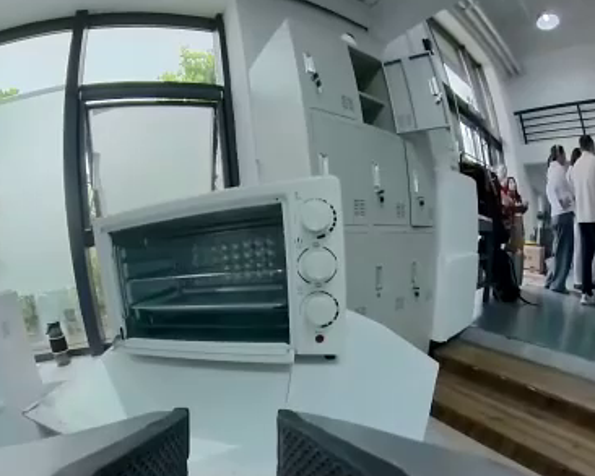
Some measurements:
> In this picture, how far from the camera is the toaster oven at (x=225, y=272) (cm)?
~58.9 centimeters
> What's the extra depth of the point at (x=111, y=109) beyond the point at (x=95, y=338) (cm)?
~22.4 centimeters
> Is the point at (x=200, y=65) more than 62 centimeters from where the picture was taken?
Yes
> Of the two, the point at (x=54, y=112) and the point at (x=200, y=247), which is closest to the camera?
The point at (x=200, y=247)
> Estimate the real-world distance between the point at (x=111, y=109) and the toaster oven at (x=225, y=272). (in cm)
~137.7 centimeters
